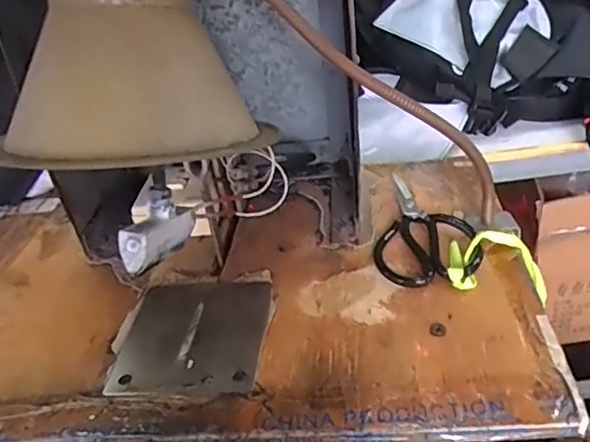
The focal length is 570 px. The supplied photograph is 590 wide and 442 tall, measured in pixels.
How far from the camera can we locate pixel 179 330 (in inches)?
20.62

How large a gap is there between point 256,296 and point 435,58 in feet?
1.584

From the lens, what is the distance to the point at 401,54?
33.82 inches

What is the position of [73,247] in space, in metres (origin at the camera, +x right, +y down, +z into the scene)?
(-0.250, 0.030, 0.660)

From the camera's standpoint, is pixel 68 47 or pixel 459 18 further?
pixel 459 18

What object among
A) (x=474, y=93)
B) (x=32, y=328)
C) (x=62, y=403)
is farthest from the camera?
(x=474, y=93)

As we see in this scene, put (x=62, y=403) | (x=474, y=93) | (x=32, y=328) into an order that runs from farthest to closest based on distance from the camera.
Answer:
(x=474, y=93) > (x=32, y=328) > (x=62, y=403)

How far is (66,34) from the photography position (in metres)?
0.399

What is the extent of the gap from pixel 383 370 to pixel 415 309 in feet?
0.253

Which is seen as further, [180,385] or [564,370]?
[180,385]

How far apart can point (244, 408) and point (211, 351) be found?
7.0cm

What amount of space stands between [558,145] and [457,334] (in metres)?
0.421

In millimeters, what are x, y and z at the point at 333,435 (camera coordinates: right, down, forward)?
(29, 158, 421)

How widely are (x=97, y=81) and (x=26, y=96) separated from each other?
50 mm

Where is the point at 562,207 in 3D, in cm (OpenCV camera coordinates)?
(47.8, -2.5, 98.8)

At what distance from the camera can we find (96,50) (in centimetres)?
40.5

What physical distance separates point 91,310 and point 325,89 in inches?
14.42

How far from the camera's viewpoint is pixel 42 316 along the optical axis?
572 millimetres

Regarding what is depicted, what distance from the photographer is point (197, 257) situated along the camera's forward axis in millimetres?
634

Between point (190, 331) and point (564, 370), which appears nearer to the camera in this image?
point (564, 370)

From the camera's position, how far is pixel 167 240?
0.434 metres

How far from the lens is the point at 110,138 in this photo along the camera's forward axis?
16.40 inches

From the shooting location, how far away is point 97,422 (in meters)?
0.462
